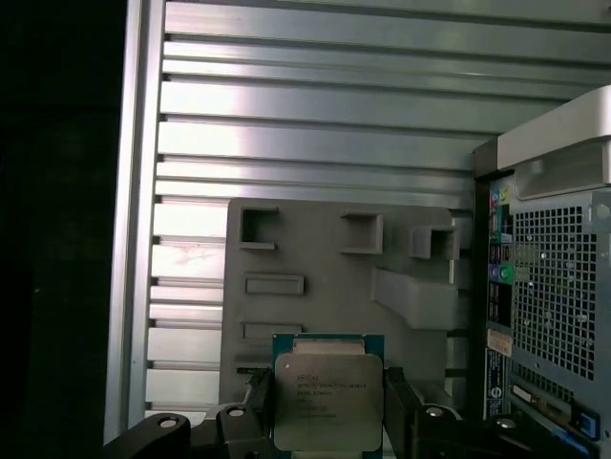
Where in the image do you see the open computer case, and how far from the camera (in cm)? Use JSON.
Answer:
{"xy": [558, 277], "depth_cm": 26.6}

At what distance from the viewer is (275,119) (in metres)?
0.372

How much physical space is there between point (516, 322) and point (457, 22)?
29.7 cm

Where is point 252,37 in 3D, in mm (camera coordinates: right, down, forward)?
(-51, -193, 373)

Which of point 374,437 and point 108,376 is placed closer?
point 374,437

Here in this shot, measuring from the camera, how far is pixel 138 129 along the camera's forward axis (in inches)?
14.47

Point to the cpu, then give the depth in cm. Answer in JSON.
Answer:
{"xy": [326, 387], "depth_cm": 14.8}

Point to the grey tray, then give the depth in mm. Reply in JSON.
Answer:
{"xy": [315, 259], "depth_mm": 364}

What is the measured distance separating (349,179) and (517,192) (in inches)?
5.83

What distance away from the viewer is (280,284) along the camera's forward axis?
0.351m

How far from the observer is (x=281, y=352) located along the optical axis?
16.3 centimetres

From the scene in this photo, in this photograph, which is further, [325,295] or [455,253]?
[325,295]

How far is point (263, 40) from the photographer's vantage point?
1.224 ft

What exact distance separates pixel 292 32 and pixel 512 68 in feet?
0.743

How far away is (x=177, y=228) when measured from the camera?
36.6cm

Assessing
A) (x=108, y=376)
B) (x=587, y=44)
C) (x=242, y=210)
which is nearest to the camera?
(x=242, y=210)

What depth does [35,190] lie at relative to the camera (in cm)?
115.6

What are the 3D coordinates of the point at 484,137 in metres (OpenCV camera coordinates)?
(0.183, -0.097, 0.380)

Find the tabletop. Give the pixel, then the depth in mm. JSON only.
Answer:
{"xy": [287, 134], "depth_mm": 372}

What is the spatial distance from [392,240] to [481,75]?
0.193 meters

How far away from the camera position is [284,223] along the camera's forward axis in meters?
0.365
